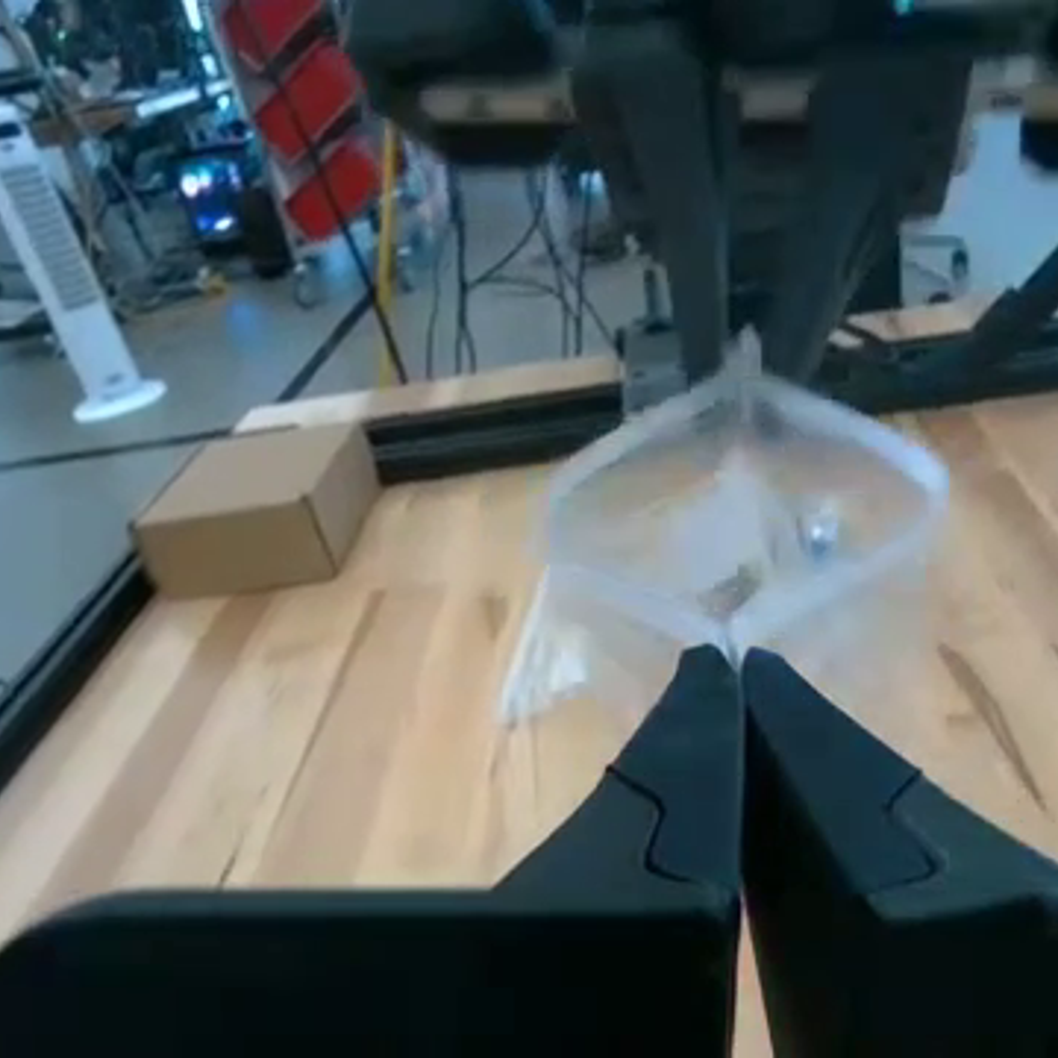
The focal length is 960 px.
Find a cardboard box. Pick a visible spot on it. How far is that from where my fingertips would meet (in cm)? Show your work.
Where the fingertips would meet: at (739, 704), depth ≈ 11.0 cm
Cardboard box: at (248, 527), depth ≈ 51.7 cm
Ahead = object depth - fingertip depth = 51.7 - 11.0 = 40.7 cm
Right of the fingertips ≈ -22.9 cm
Down from the fingertips ≈ -2.5 cm
Straight-line distance = √(ahead² + right² + down²) = √(40.7² + (-22.9)² + (-2.5)²) = 46.8 cm
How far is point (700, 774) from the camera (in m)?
0.074
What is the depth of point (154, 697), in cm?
46.2
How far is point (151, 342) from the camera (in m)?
3.705
